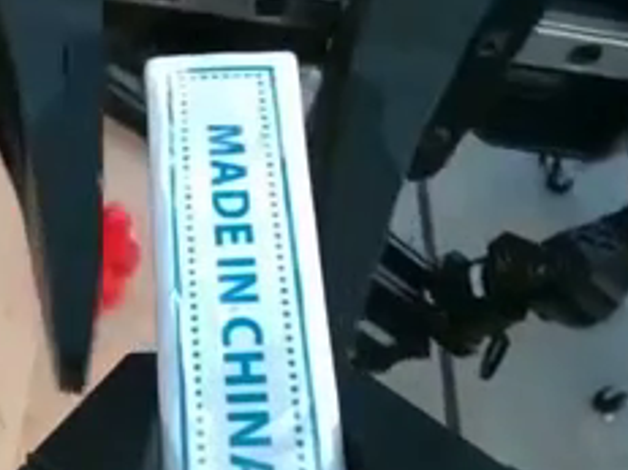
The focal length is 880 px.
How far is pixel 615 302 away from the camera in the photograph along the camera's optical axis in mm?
795

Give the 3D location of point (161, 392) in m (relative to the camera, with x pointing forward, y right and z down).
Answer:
(0.088, -0.015, 0.016)

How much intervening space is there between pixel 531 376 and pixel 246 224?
3208 millimetres

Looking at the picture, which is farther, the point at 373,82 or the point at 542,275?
the point at 542,275

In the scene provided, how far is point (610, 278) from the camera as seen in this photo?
31.08 inches

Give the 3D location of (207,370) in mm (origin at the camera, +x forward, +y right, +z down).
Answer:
(90, -11, 14)

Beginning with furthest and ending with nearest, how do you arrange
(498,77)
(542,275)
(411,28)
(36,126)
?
1. (542,275)
2. (498,77)
3. (411,28)
4. (36,126)

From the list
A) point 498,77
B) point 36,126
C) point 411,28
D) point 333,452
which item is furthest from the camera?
point 498,77

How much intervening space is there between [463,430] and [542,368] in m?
0.720

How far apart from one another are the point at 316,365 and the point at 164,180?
2.8 centimetres

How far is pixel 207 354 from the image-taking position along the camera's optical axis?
90mm

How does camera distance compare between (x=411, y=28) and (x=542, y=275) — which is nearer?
(x=411, y=28)

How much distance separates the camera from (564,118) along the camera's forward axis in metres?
0.200

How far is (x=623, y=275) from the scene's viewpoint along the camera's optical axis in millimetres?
795

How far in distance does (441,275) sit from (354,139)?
730 mm

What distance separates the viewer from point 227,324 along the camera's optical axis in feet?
0.303

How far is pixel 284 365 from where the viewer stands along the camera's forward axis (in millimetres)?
91

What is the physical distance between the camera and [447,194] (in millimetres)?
3182

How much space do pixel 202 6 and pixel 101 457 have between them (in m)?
0.110

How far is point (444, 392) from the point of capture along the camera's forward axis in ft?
9.136

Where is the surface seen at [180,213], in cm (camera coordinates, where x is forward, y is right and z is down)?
(9.9, -1.5, -0.2)

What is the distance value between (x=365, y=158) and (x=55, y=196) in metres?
0.047

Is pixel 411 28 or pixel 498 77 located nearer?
pixel 411 28
